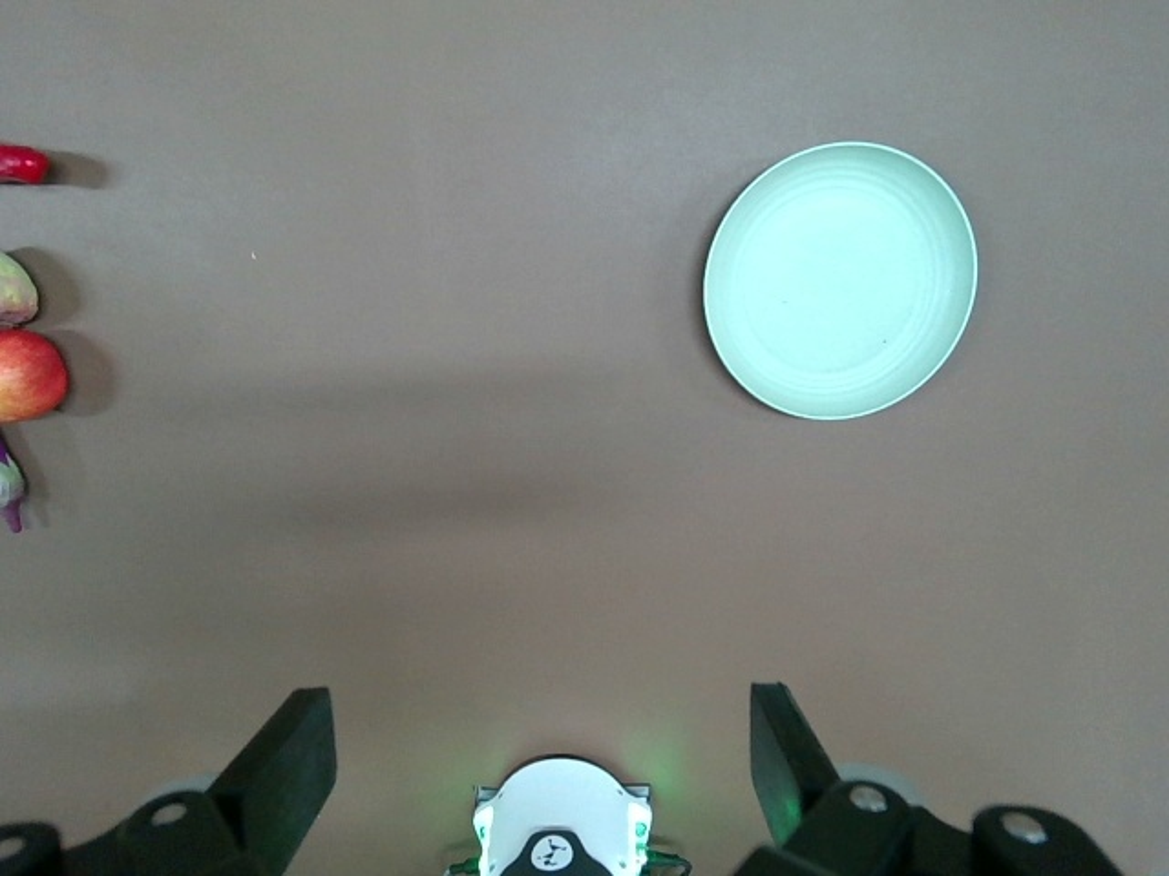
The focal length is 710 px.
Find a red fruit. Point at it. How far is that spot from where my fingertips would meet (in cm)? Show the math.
Where the fingertips would meet: pixel (542, 697), depth ≈ 16.4 cm
Red fruit: pixel (33, 378), depth ≈ 58.9 cm
Forward = object depth − fingertip depth = 58.9 − 16.4 = 42.5 cm
Right of the fingertips ≈ -45.6 cm
Down from the fingertips ≈ -11.2 cm
Total distance = √(forward² + right² + down²) = √(42.5² + (-45.6)² + (-11.2)²) = 63.3 cm
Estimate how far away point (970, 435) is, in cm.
63.3
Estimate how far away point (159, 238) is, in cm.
60.2
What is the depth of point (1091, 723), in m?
0.709
